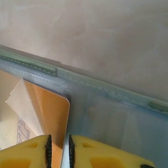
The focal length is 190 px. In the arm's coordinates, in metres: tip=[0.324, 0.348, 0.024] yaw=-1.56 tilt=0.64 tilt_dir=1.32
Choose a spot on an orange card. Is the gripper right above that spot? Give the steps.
Orange card: pixel (52, 108)
Going straight down, the gripper lands at: (67, 138)
Offset right in the picture ≈ -0.011 m
Offset up in the picture ≈ 0.013 m
Picture right, in the arm's axes = (cos(yaw), sin(yaw)) = (cos(-1.56), sin(-1.56)) = (0.011, -1.000)
Picture up, in the arm's axes = (-sin(yaw), cos(yaw)) = (1.000, 0.011)
Move = offset right × picture right + offset up × picture up = -0.011 × (0.011, -1.000) + 0.013 × (1.000, 0.011) = (0.013, 0.011) m
Target = tip + move = (0.324, 0.348) + (0.013, 0.011) = (0.337, 0.359) m
Distance to move = √(0.013² + 0.011²) = 0.017 m
Lined up (within 0.02 m)? 0.017 < 0.02, so yes
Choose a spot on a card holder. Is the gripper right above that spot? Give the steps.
Card holder: pixel (123, 94)
Going straight down, the gripper lands at: (67, 138)
Offset right in the picture ≈ 0.024 m
Offset up in the picture ≈ 0.030 m
Picture right, in the arm's axes = (cos(yaw), sin(yaw)) = (cos(-1.56), sin(-1.56)) = (0.011, -1.000)
Picture up, in the arm's axes = (-sin(yaw), cos(yaw)) = (1.000, 0.011)
Move = offset right × picture right + offset up × picture up = 0.024 × (0.011, -1.000) + 0.030 × (1.000, 0.011) = (0.030, -0.024) m
Target = tip + move = (0.324, 0.348) + (0.030, -0.024) = (0.354, 0.324) m
Distance to move = √(0.030² + (-0.024)²) = 0.038 m
Lined up (within 0.02 m)? 0.038 ≥ 0.02, so no
